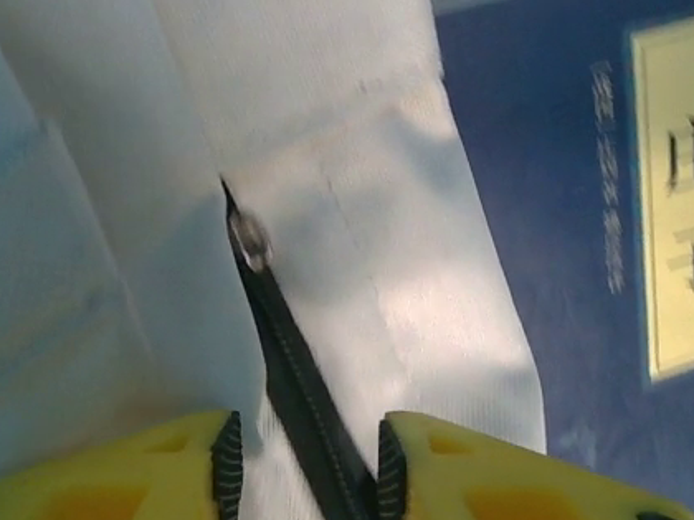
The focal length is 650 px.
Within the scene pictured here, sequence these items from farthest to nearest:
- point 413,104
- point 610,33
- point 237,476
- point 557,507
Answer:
point 610,33, point 413,104, point 237,476, point 557,507

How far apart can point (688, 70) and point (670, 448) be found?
0.11m

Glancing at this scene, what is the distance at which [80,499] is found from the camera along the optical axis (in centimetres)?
7.2

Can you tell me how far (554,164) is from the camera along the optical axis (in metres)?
0.15

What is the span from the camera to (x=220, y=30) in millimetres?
98

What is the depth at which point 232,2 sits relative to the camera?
98 mm

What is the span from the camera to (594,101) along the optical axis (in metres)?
0.15

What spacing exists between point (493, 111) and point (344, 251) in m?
0.05

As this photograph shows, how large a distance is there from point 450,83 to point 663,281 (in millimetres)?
82

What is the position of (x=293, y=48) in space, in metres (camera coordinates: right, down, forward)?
(-0.009, -0.035, 0.103)

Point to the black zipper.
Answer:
(276, 314)

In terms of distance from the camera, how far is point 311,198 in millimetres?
113

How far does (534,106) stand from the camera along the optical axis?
0.467 feet

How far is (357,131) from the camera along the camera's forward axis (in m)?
0.11

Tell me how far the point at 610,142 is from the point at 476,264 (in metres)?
0.05

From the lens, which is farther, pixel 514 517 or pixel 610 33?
pixel 610 33

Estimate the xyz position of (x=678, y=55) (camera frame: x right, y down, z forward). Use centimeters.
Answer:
(7.6, -4.7, 15.0)

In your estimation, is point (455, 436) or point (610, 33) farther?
point (610, 33)
